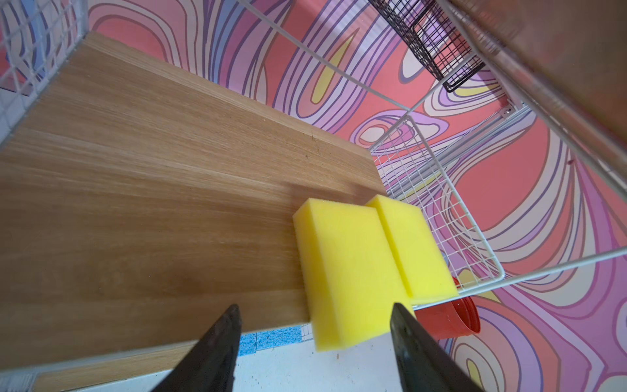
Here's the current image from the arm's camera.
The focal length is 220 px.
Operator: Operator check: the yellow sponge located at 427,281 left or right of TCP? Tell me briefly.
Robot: Right for the yellow sponge located at 427,281.
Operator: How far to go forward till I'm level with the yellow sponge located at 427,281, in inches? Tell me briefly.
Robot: 2.6in along the approach axis.
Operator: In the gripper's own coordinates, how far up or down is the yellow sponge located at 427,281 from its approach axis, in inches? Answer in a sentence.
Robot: Move 2.1in down.
